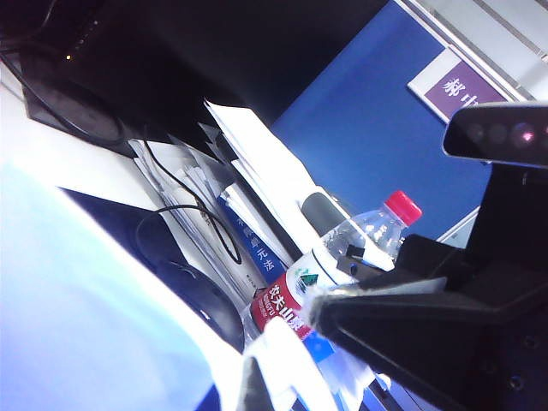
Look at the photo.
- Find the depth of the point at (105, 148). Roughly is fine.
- about 49 cm
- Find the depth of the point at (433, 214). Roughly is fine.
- about 63 cm
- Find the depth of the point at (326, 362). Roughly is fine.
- about 44 cm
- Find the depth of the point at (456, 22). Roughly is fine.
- about 65 cm
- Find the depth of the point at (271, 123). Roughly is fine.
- about 70 cm
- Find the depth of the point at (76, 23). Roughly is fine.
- about 43 cm
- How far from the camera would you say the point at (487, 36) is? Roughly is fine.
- about 64 cm
